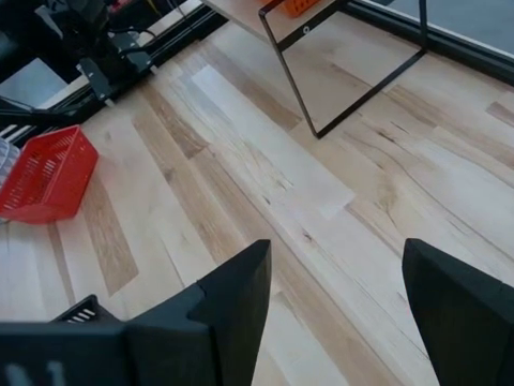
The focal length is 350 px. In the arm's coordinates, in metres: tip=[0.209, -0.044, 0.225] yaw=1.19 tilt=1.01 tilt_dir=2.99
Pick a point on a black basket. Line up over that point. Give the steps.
Black basket: at (86, 312)
Going straight down, the gripper lands at: (414, 369)
Error right in the picture ≈ -0.330 m
Error up in the picture ≈ 0.062 m
Picture right, in the arm's axes = (cos(yaw), sin(yaw)) = (cos(1.19), sin(1.19)) = (0.372, 0.928)
Picture up, in the arm's axes = (-sin(yaw), cos(yaw)) = (-0.928, 0.372)
Move = error right × picture right + error up × picture up = -0.330 × (0.372, 0.928) + 0.062 × (-0.928, 0.372) = (-0.180, -0.283) m
Goal = tip + move = (0.209, -0.044) + (-0.180, -0.283) = (0.029, -0.327) m
Distance to move = √((-0.180)² + (-0.283)²) = 0.335 m
Lined up before moving (within 0.02 m)? 0.335 ≥ 0.02, so no
